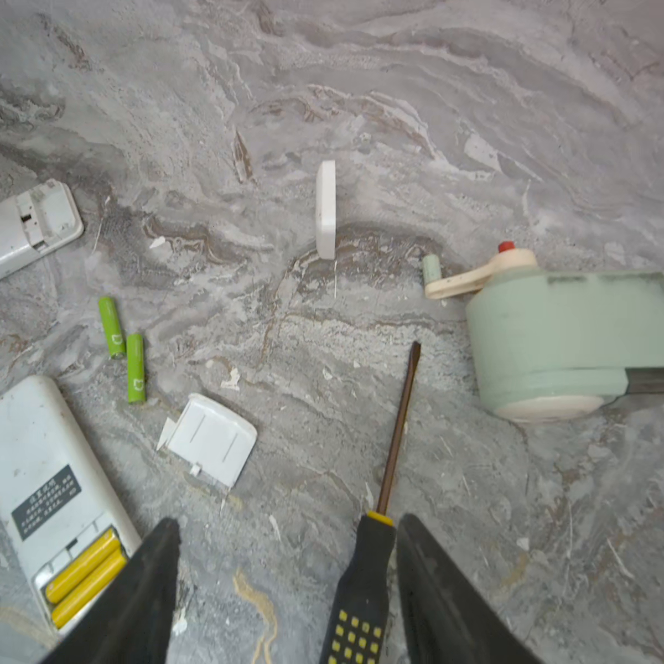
**Question:** how much sideways and how much vertical for the gripper to target the screwdriver near column 358, row 593
Answer in metres. Roughly is fine.
**Answer:** right: 0.04m; down: 0.10m

**Question:** Which side of the fingers is the remote control near column 40, row 460 on, and how far over (metres)? Roughly is fine.
**Answer:** left: 0.14m

**Question:** Looking down the gripper's axis, how far ahead of the tips is the screwdriver near column 358, row 593 (metres)? Roughly is fine.
**Answer:** 0.04m

**Question:** What is the forward (approach-axis) distance from the jaw tips to the remote control near column 40, row 460 (metres)? Roughly is fine.
**Answer:** 0.10m

